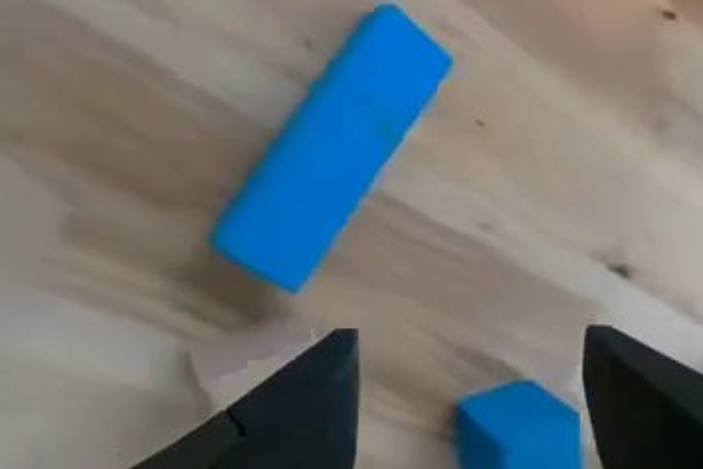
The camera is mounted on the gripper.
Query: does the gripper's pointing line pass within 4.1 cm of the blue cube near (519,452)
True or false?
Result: False
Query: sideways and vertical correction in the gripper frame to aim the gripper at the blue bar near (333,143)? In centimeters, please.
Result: Left 3.2 cm, up 2.2 cm
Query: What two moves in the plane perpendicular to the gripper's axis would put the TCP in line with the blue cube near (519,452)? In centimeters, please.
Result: Right 2.0 cm, down 6.9 cm
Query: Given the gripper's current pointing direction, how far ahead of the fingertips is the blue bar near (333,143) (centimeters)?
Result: About 6.7 cm
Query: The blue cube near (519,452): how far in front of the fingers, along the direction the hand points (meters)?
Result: About 0.060 m
